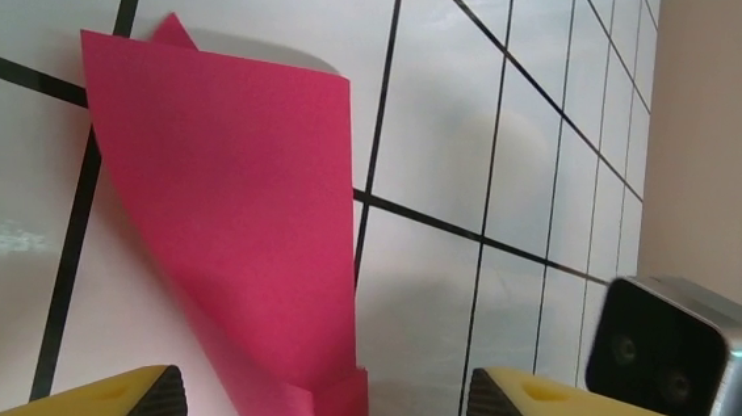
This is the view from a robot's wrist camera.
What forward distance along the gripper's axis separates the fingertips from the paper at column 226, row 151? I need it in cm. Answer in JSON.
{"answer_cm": 5.7}
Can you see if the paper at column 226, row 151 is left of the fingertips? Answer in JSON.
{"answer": true}
